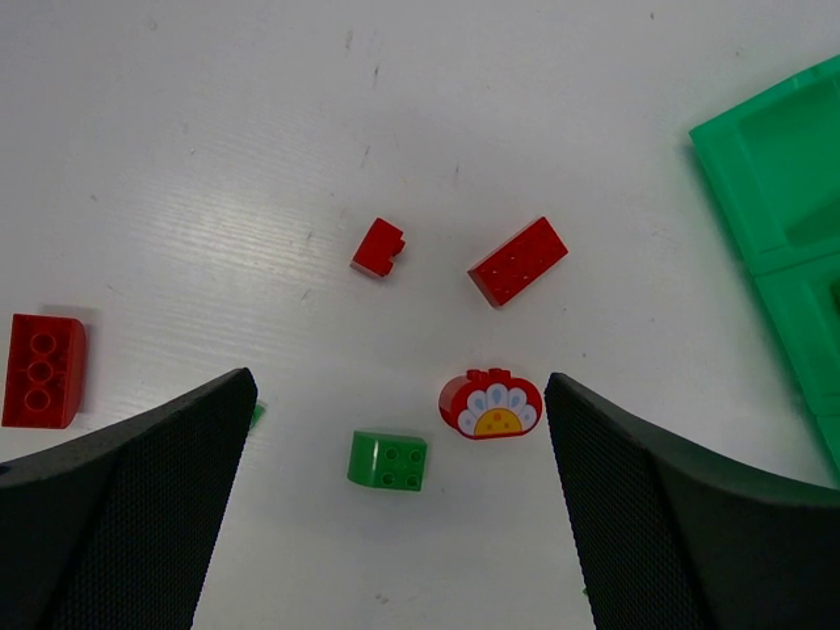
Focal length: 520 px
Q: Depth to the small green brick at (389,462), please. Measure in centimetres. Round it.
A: The camera is 33 cm from the small green brick at (389,462).
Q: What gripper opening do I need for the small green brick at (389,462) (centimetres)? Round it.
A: 3 cm, roughly.
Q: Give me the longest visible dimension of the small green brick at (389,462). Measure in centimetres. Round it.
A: Somewhere around 5 cm.
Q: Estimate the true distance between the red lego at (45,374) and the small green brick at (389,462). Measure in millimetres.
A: The distance is about 208 mm.
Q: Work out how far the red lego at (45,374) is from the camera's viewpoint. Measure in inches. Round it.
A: That's 11 in.
